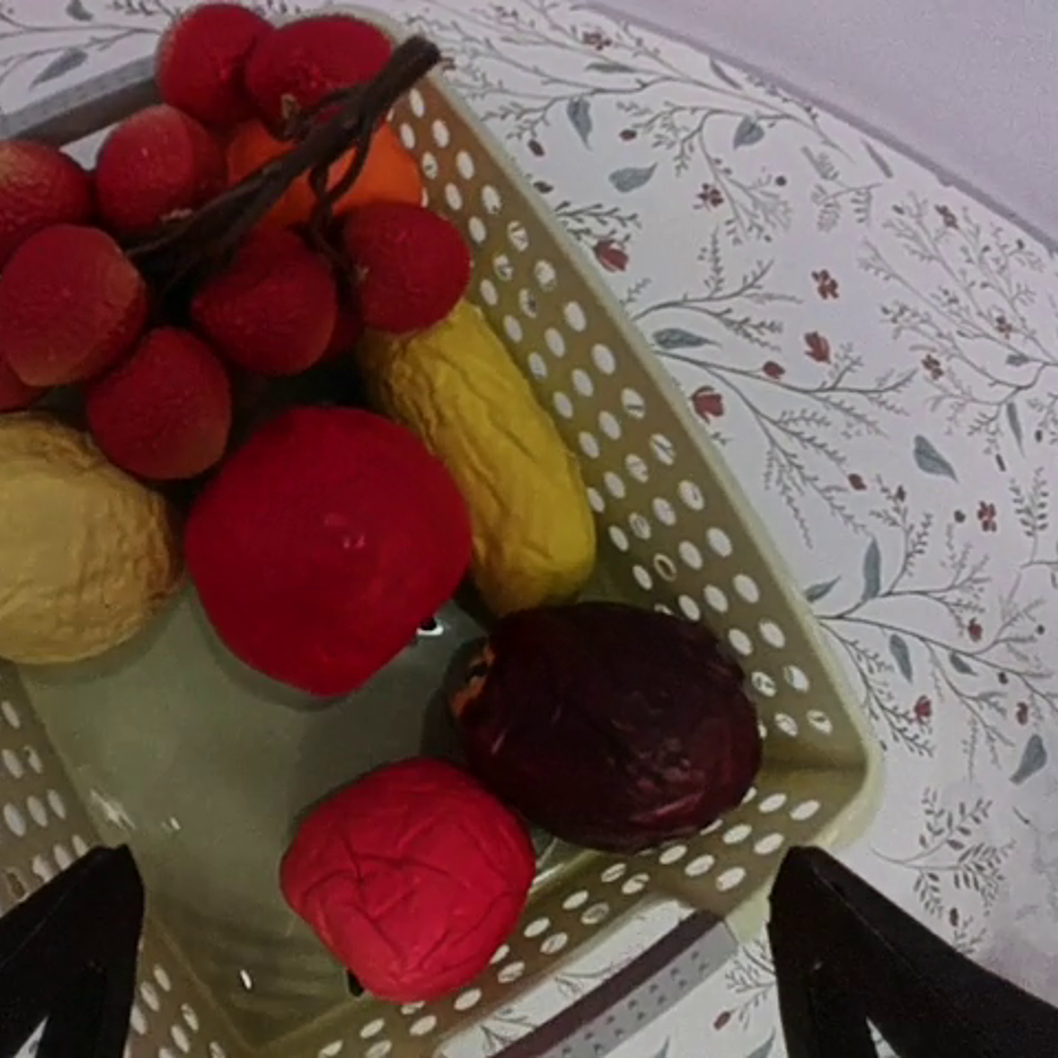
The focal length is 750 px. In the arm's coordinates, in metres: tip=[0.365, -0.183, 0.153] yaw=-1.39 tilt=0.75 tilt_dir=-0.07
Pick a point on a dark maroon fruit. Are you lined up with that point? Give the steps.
Dark maroon fruit: pixel (605, 717)
Where the gripper would land, going straight down: (380, 823)
Error right in the image ≈ 0.054 m
Error up in the image ≈ 0.027 m
Image right, in the arm's axes = (cos(yaw), sin(yaw)) = (cos(-1.39), sin(-1.39)) = (0.180, -0.984)
Image up, in the arm's axes = (-sin(yaw), cos(yaw)) = (0.984, 0.180)
Move = error right × image right + error up × image up = 0.054 × (0.180, -0.984) + 0.027 × (0.984, 0.180) = (0.036, -0.048) m
Goal = tip + move = (0.365, -0.183) + (0.036, -0.048) = (0.401, -0.231) m
Length of the move = √(0.036² + (-0.048)²) = 0.060 m
Lined up (within 0.02 m)? 0.060 ≥ 0.02, so no
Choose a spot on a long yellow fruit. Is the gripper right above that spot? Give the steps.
Long yellow fruit: pixel (448, 380)
Where the gripper would land, going straight down: (380, 823)
Error right in the image ≈ 0.019 m
Error up in the image ≈ 0.124 m
Image right, in the arm's axes = (cos(yaw), sin(yaw)) = (cos(-1.39), sin(-1.39)) = (0.180, -0.984)
Image up, in the arm's axes = (-sin(yaw), cos(yaw)) = (0.984, 0.180)
Move = error right × image right + error up × image up = 0.019 × (0.180, -0.984) + 0.124 × (0.984, 0.180) = (0.125, 0.004) m
Goal = tip + move = (0.365, -0.183) + (0.125, 0.004) = (0.490, -0.179) m
Length of the move = √(0.125² + 0.004²) = 0.125 m
Lined up (within 0.02 m)? 0.125 ≥ 0.02, so no
